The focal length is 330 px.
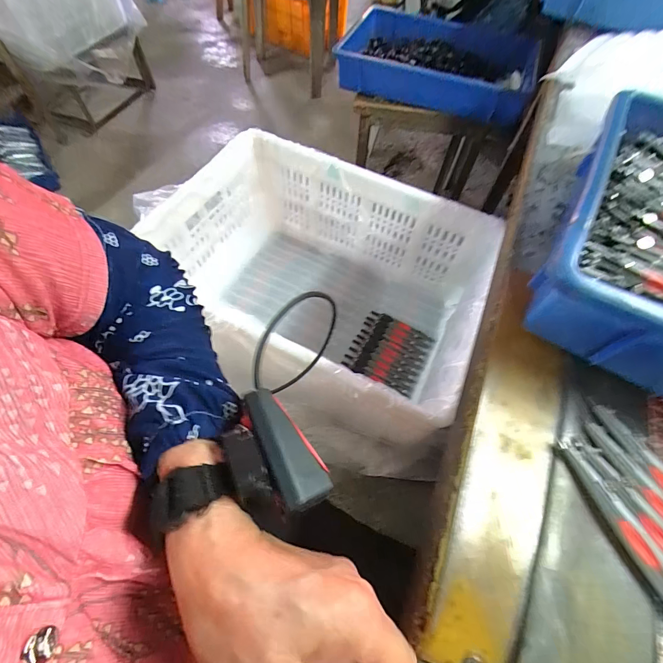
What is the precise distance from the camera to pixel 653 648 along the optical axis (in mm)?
179

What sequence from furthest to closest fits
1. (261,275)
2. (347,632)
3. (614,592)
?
1. (261,275)
2. (614,592)
3. (347,632)

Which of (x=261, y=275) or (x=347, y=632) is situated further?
(x=261, y=275)

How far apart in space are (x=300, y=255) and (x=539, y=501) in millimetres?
600

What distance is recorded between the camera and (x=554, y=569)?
7.52 inches

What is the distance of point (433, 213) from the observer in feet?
1.744

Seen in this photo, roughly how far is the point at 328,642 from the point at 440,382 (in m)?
0.298

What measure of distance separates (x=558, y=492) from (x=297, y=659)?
0.581 feet

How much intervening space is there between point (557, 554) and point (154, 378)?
25.9 centimetres

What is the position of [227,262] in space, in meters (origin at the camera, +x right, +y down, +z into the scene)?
(-0.199, -0.134, 0.642)

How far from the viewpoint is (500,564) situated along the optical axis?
19.1cm

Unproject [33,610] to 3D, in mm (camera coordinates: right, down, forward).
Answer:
(-118, 111, 132)

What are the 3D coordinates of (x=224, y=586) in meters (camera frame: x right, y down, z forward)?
(-0.044, 0.105, 0.137)

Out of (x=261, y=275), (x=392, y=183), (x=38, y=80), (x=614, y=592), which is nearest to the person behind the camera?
(x=614, y=592)

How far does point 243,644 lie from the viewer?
13.1 cm

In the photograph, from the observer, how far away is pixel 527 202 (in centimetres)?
35.3

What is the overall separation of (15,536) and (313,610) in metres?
0.121

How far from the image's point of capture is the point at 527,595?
0.605 ft

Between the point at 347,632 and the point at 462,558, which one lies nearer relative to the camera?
the point at 347,632

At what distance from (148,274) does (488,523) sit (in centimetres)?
27.7

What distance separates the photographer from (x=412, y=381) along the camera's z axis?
580mm

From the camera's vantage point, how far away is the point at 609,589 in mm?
190

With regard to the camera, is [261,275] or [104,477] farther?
[261,275]
